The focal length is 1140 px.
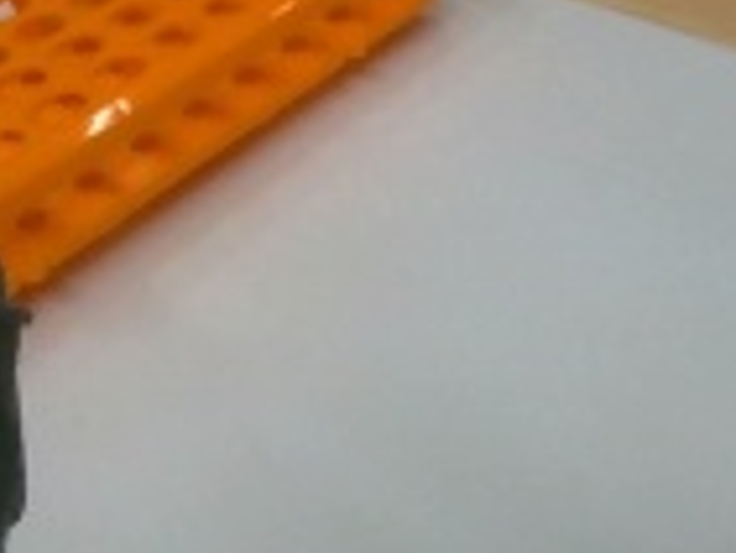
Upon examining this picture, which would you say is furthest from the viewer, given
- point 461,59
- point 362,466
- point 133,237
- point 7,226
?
point 461,59

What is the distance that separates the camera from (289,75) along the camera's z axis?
38.8 centimetres

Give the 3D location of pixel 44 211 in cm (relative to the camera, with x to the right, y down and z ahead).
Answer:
(-9.7, -2.0, 35.2)

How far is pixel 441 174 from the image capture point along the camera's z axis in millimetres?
368

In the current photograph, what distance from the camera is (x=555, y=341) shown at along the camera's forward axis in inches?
12.25

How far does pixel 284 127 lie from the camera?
399mm

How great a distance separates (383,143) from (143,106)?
0.272ft

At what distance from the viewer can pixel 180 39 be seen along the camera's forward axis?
0.371 metres

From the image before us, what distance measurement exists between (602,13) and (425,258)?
5.47 inches

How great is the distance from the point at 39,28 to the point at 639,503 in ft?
0.824

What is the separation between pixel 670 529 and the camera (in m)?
0.266

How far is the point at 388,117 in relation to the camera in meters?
0.394

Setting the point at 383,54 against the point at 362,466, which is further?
the point at 383,54

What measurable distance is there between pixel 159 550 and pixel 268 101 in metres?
0.159

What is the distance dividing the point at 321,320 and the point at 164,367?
0.046 m

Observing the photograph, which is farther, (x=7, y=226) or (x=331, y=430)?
(x=7, y=226)

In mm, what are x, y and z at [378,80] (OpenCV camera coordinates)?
(5, -71, 410)

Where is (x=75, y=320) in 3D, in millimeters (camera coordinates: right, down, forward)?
(-87, 13, 349)

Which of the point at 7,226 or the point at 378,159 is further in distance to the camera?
the point at 378,159

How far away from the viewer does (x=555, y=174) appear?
1.177 ft

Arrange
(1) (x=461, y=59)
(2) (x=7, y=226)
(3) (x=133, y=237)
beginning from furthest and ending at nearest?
(1) (x=461, y=59) → (3) (x=133, y=237) → (2) (x=7, y=226)

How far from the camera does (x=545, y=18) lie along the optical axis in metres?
0.422

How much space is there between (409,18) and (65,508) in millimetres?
213
